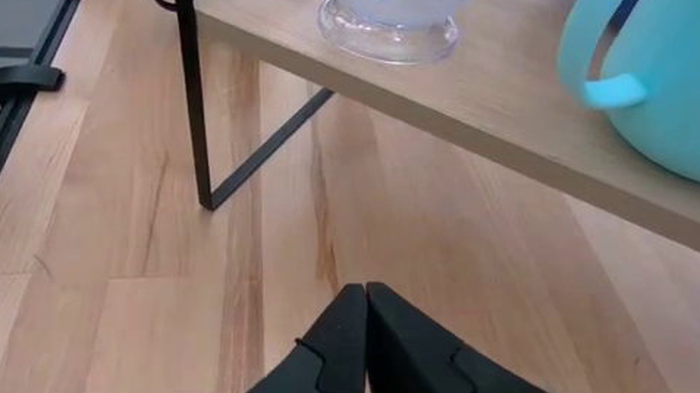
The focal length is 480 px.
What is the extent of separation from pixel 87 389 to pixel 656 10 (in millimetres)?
295

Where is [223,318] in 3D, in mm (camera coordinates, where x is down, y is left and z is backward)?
(73, 75, -273)

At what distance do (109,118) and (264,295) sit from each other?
20.8 cm

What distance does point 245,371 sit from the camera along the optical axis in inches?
9.97

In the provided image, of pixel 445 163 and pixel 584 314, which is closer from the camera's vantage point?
pixel 584 314

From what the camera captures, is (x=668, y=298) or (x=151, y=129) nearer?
(x=668, y=298)

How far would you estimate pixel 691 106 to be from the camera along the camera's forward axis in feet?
0.519

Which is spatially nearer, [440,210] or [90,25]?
[440,210]

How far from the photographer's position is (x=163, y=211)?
31.9 cm

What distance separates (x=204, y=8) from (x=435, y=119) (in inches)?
4.67

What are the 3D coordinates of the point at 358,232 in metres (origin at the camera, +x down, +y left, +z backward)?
(0.025, -0.005, -0.331)

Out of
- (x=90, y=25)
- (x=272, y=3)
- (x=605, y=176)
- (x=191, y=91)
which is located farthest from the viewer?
(x=90, y=25)

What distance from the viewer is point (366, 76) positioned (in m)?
0.198

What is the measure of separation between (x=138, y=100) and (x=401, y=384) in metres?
0.388

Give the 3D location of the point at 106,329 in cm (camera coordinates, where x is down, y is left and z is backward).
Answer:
(7.6, 14.0, -25.7)

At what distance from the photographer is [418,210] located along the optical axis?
0.352 metres

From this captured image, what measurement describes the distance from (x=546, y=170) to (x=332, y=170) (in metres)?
0.206

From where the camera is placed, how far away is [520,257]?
335 mm

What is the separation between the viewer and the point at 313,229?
1.073 ft

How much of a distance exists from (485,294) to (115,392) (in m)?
0.228

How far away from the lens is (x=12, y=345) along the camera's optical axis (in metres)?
0.243

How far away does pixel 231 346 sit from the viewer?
0.859 ft

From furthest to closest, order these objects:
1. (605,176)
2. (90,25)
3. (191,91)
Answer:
1. (90,25)
2. (191,91)
3. (605,176)
